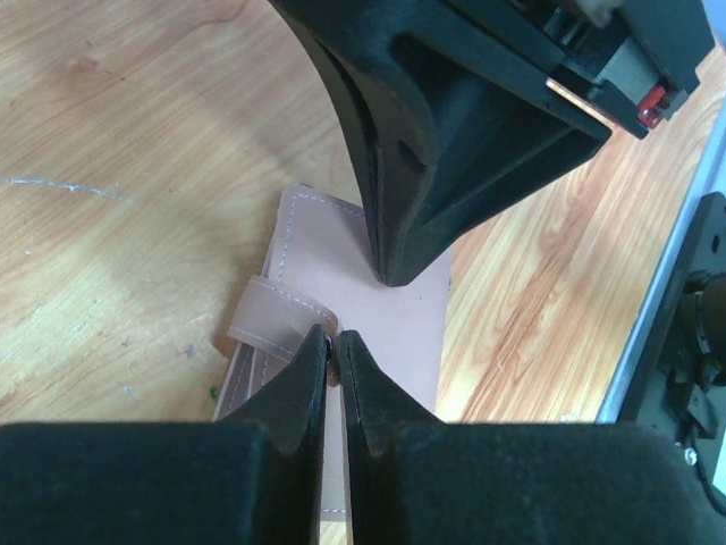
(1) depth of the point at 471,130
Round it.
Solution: 12 cm.
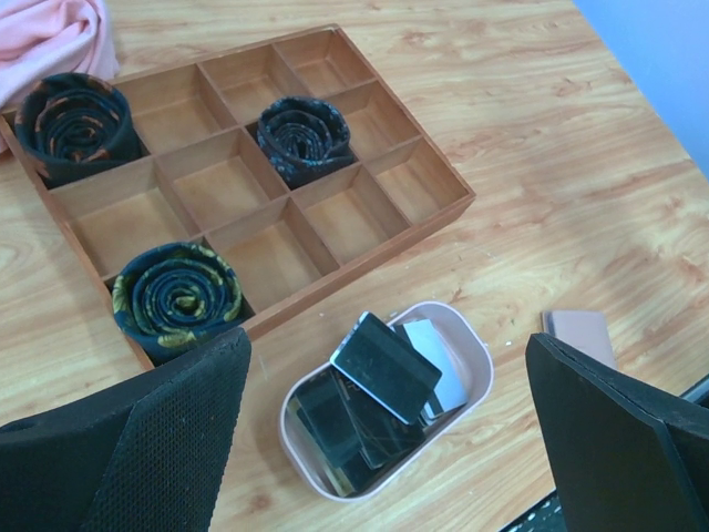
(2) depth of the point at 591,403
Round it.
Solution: 10 cm.
